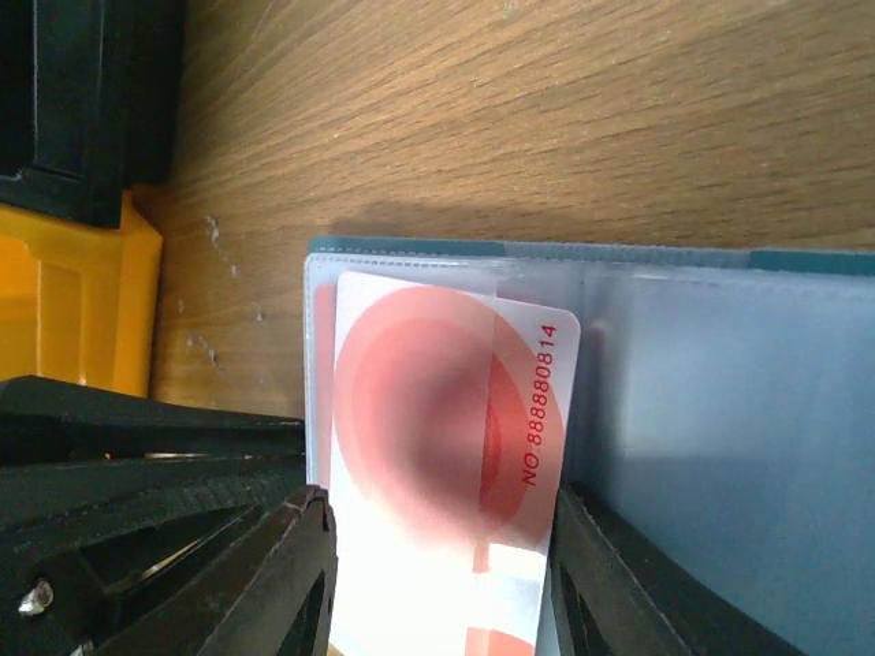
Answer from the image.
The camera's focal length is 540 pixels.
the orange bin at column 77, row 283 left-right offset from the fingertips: 12.8 centimetres to the left
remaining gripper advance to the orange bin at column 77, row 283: 10.4 centimetres
